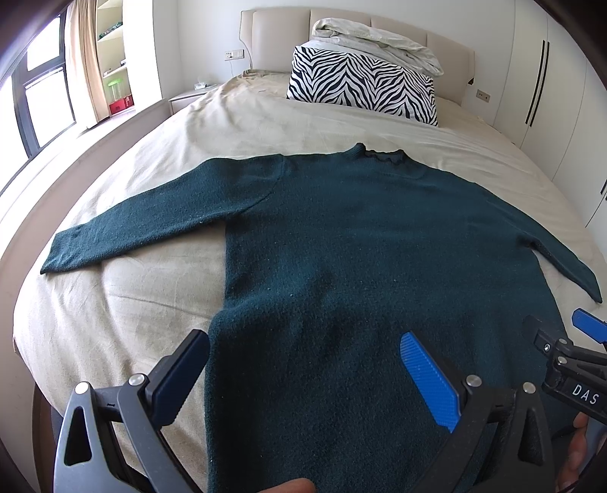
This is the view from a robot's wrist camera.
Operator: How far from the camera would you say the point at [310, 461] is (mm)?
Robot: 121 mm
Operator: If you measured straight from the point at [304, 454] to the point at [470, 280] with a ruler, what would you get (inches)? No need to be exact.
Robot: 10 in
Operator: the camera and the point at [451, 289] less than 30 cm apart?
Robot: yes
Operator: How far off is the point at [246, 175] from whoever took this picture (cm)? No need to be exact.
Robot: 31 cm
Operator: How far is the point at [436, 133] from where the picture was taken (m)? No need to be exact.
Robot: 0.58 m
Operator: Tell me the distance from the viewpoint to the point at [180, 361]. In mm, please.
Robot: 74 mm
